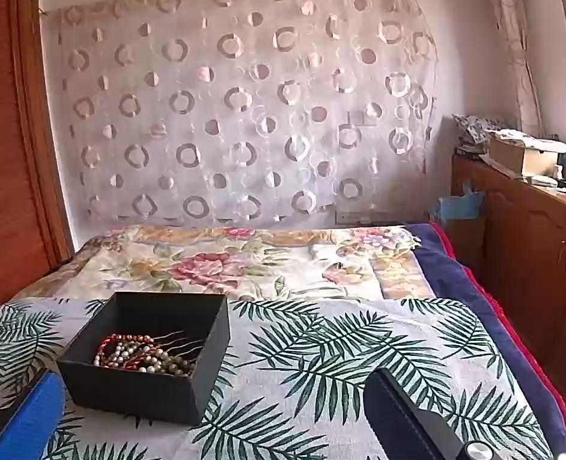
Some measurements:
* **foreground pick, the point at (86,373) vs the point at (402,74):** the point at (86,373)
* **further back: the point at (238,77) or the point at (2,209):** the point at (238,77)
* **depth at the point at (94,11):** 184 centimetres
